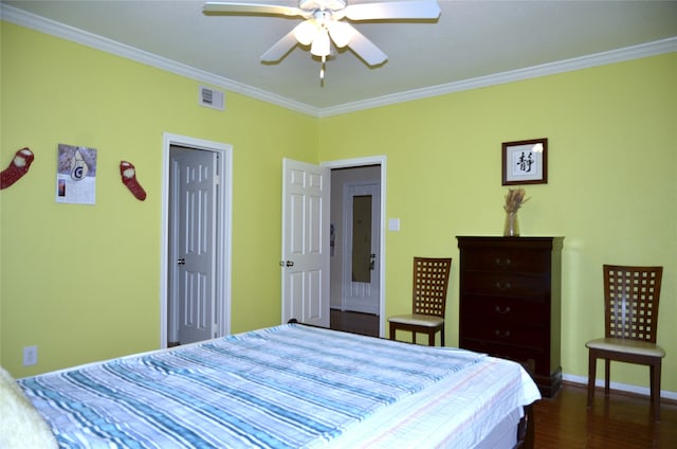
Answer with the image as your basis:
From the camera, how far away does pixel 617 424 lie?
279cm

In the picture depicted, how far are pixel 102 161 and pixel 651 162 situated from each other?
13.6 feet

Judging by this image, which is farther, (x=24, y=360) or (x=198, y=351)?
(x=24, y=360)

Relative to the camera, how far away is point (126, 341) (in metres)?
3.40

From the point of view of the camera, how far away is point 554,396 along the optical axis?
327cm

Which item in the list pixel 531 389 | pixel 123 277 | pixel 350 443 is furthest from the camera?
pixel 123 277

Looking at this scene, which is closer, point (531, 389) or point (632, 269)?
point (531, 389)

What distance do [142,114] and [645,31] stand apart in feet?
12.5

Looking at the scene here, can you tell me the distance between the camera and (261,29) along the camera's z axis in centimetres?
307

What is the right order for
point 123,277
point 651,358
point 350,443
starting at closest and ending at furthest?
point 350,443 → point 651,358 → point 123,277

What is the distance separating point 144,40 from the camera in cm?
326

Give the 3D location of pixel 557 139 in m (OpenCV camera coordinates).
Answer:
(1.86, -0.72, 3.66)

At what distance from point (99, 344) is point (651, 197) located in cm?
430

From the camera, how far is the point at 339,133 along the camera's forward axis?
16.5 feet

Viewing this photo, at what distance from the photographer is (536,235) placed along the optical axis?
3.76 m

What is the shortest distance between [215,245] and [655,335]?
3.64 m

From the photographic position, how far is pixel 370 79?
4066mm

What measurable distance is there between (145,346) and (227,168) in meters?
1.73

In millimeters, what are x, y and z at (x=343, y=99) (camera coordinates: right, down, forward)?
(51, -1356, 4672)

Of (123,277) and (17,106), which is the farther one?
(123,277)

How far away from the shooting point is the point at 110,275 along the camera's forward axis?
3.32 meters

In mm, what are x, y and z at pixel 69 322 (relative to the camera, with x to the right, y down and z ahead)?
(-1918, 697, 3078)

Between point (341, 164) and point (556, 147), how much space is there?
226 cm
